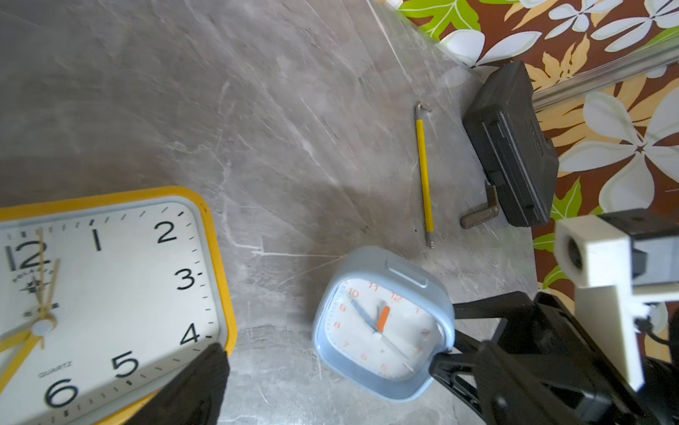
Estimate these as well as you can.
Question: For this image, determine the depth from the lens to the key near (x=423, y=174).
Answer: Somewhere near 354 millimetres.

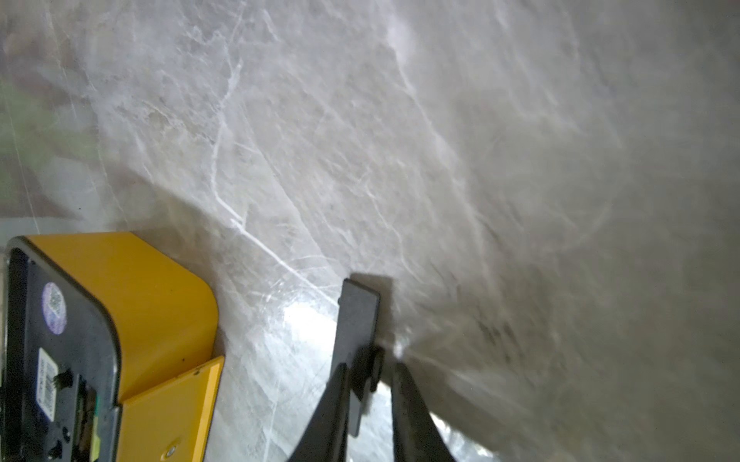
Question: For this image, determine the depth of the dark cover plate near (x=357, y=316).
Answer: Somewhere near 98 millimetres.

